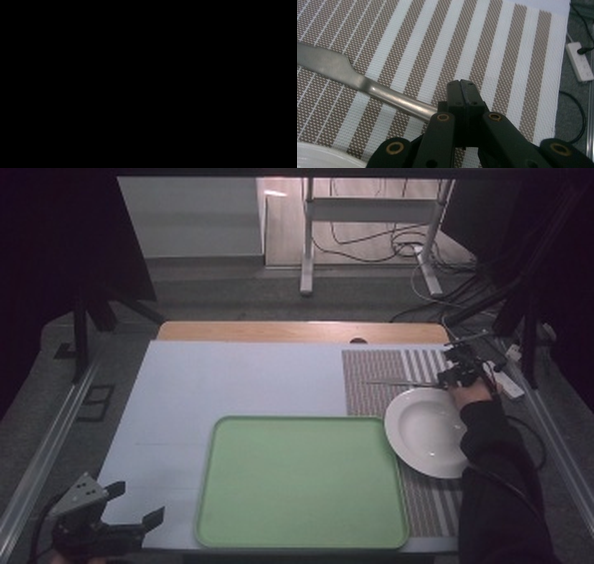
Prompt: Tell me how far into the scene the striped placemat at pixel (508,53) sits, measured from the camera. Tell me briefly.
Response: 12.7 centimeters, roughly.

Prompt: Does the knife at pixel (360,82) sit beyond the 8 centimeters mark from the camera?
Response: yes

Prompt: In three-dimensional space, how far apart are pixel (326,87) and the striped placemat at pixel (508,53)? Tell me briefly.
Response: Straight line: 14.8 centimeters.

